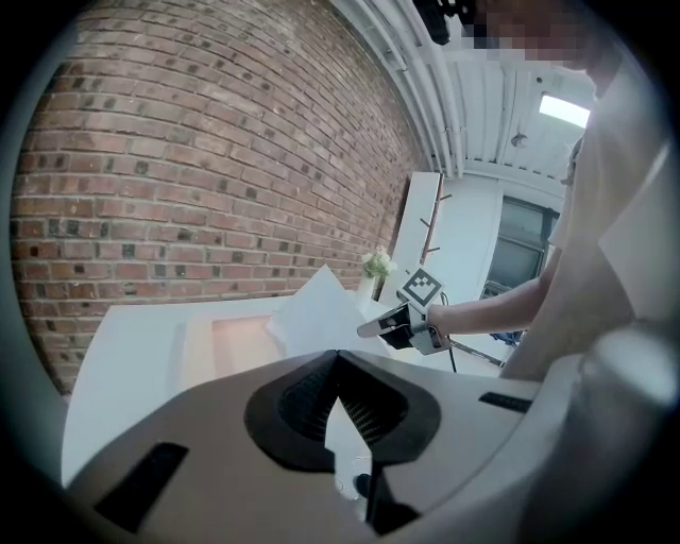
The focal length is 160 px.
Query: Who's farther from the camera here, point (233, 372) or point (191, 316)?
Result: point (191, 316)
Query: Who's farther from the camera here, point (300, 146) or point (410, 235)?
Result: point (410, 235)
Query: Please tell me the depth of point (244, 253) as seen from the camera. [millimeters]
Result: 543
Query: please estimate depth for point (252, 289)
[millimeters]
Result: 607
